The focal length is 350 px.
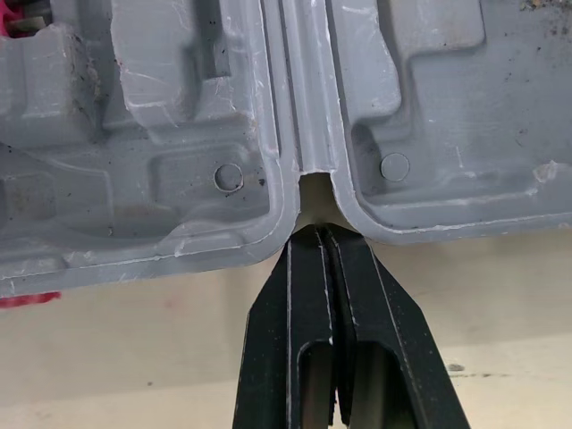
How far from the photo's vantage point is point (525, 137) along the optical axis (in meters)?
0.097

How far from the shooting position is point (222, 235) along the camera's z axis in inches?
3.27

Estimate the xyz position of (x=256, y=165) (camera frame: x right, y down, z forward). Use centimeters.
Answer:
(-0.9, -1.4, 10.1)

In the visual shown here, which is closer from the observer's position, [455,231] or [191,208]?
[455,231]

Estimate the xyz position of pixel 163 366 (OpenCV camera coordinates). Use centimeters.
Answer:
(-3.6, 4.4, 10.2)

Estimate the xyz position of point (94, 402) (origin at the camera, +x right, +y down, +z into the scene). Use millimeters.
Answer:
(-57, 55, 102)

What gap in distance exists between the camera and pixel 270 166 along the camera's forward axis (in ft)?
0.270

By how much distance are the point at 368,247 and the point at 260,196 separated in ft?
0.114

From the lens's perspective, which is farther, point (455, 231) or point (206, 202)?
point (206, 202)

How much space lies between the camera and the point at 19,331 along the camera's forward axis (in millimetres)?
101

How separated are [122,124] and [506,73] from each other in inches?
4.41

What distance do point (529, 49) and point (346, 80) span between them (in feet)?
0.193

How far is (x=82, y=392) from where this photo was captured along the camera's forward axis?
102 mm

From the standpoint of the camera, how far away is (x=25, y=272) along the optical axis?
0.084 m

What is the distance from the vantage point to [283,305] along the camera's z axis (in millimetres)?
65

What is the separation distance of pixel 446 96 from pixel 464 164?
0.066 feet

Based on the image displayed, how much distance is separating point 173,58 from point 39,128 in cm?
4.2

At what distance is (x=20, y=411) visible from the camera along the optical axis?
0.102 meters

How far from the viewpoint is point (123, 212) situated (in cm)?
10.2

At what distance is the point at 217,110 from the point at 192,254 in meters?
0.039
